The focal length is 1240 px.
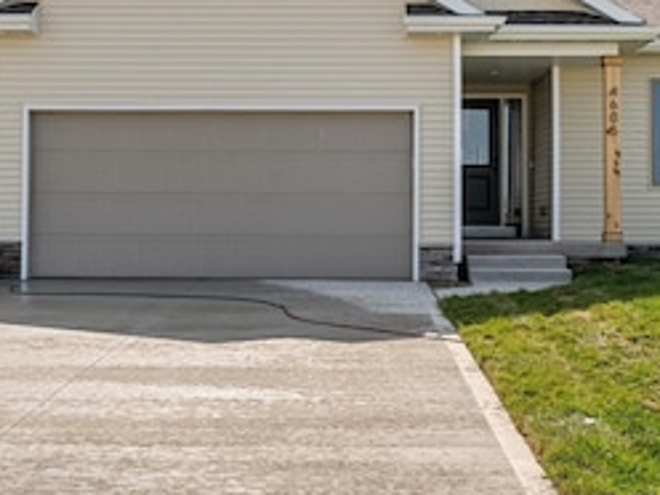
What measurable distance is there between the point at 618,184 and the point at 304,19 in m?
4.81

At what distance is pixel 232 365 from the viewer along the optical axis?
959 cm

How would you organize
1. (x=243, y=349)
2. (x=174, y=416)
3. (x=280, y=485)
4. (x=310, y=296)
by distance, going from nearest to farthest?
(x=280, y=485) → (x=174, y=416) → (x=243, y=349) → (x=310, y=296)

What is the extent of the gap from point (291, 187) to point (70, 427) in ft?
26.8

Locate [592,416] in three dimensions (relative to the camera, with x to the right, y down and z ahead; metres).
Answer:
(1.57, 1.00, 7.57)

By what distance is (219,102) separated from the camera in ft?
50.3

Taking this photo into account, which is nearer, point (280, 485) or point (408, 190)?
point (280, 485)

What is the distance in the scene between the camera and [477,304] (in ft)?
42.2

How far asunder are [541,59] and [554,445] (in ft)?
33.5

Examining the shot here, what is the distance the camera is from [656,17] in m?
17.7

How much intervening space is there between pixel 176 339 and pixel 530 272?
6155 mm

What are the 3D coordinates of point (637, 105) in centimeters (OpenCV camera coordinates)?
(426, -198, 1706)

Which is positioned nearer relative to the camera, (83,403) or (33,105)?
(83,403)

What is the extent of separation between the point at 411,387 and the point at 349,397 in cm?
58

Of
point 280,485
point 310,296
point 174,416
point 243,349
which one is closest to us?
point 280,485

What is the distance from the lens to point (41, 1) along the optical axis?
15350 mm

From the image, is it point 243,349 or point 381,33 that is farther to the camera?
point 381,33

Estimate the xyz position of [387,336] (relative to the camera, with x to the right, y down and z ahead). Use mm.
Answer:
(505, 775, 11067)

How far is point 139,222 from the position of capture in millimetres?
15587

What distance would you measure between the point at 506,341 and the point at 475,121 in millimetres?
9257

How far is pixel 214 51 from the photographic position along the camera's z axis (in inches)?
602

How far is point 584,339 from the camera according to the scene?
1035cm

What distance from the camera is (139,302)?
13473 mm
